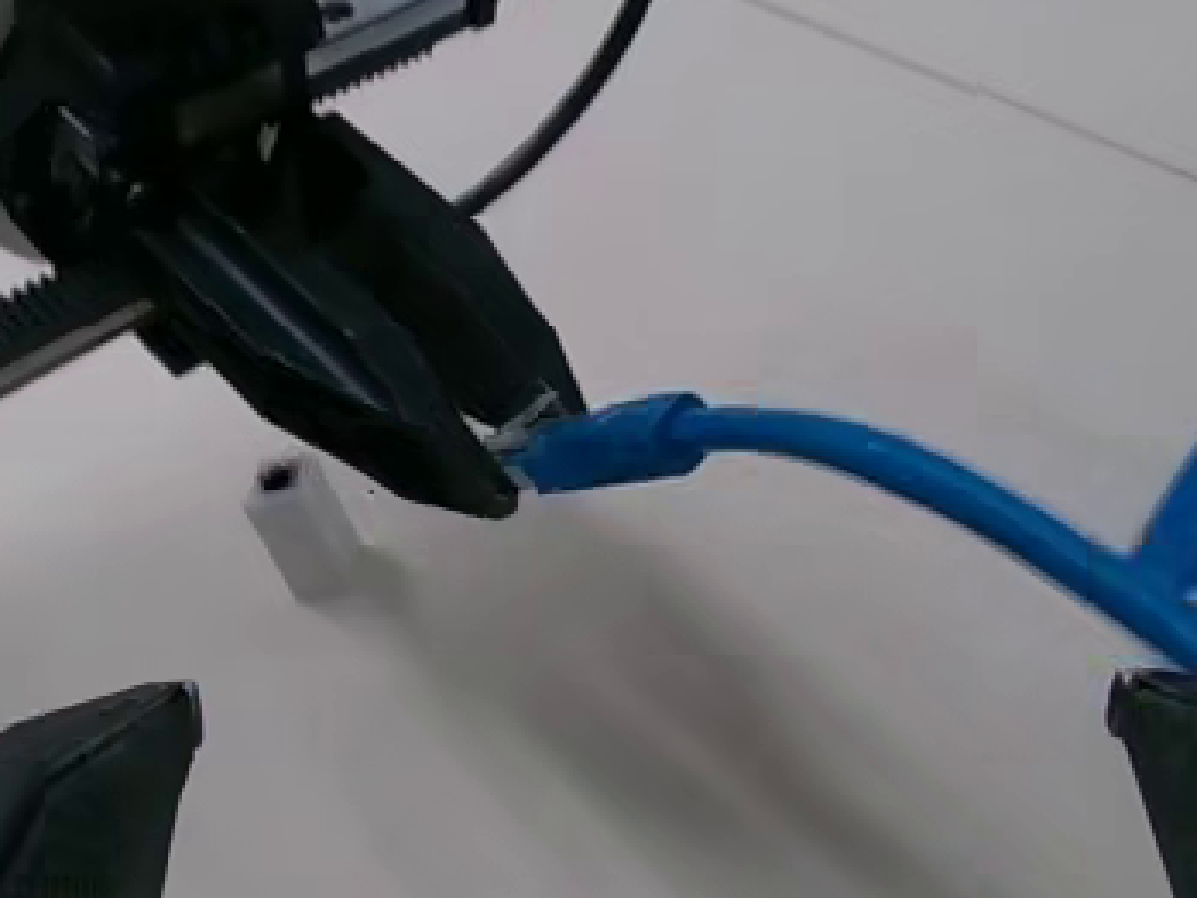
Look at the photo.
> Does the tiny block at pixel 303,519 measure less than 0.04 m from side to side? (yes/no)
Yes
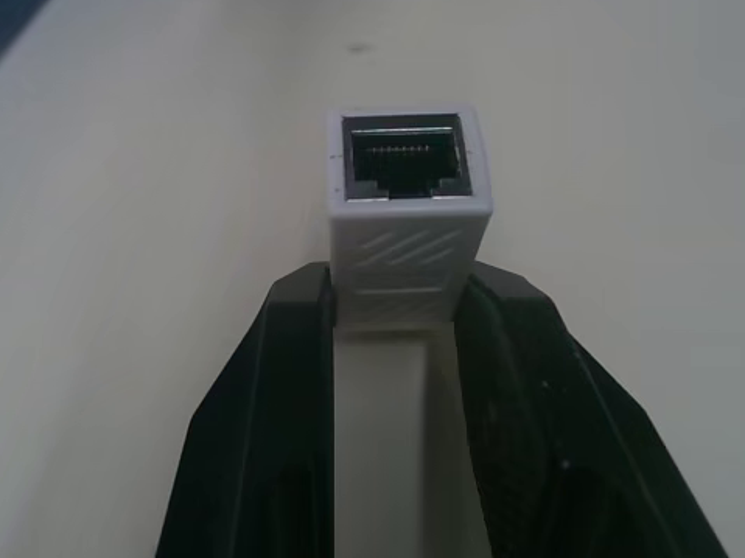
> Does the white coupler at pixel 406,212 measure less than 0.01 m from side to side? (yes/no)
No
